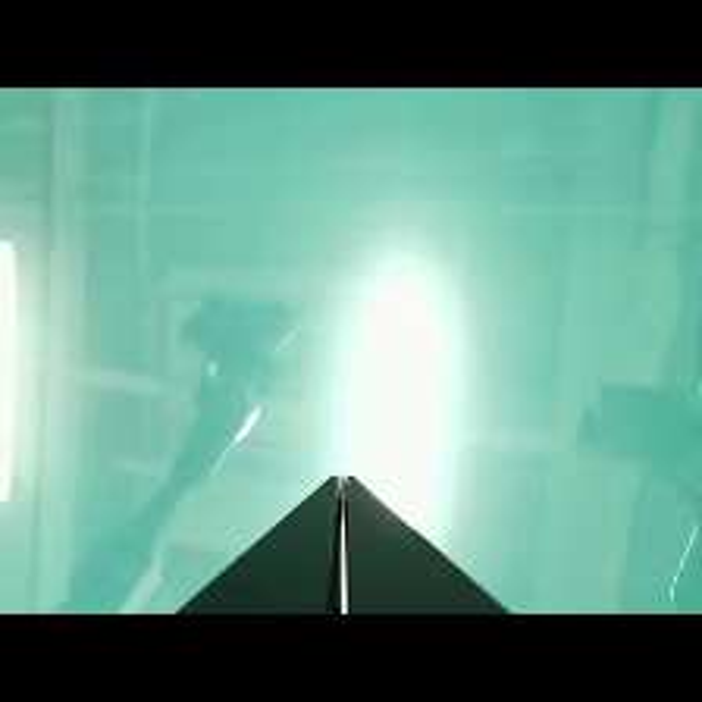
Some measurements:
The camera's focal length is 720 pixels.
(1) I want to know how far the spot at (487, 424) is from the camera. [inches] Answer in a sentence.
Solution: The camera is separated from the spot at (487, 424) by 14.6 inches.
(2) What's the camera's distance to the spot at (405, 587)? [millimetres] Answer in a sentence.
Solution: From the viewpoint of this photo, the spot at (405, 587) is 113 millimetres away.
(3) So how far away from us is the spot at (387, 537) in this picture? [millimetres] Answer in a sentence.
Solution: From the lens, the spot at (387, 537) is about 133 millimetres away.
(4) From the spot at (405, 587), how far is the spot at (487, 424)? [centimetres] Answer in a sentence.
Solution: distance from the spot at (405, 587) to the spot at (487, 424) is roughly 26.9 centimetres
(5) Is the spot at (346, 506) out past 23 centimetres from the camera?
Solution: No.
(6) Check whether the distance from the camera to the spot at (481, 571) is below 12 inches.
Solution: No.
